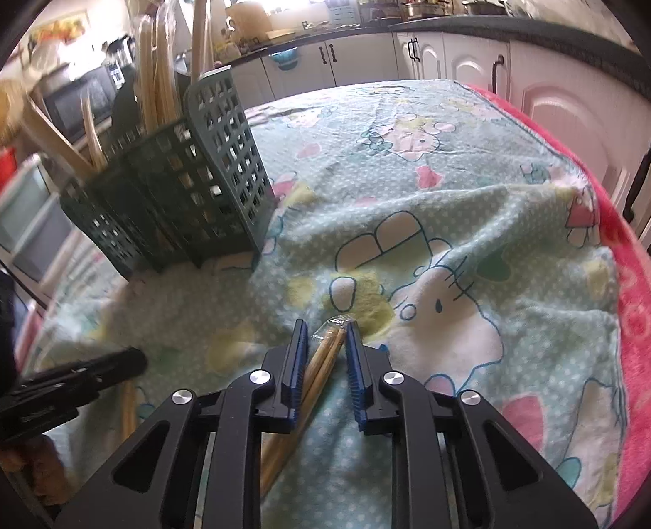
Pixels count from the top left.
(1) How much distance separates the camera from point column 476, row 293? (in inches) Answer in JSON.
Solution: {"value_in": 4.5}
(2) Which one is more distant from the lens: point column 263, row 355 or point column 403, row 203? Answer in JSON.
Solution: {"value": "point column 403, row 203"}
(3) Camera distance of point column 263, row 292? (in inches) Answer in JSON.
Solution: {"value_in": 5.8}
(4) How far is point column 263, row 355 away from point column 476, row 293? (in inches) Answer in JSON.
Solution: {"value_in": 4.5}
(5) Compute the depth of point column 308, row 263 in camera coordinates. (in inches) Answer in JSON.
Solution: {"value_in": 6.1}
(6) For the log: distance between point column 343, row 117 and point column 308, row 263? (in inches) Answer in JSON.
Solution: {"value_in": 10.1}
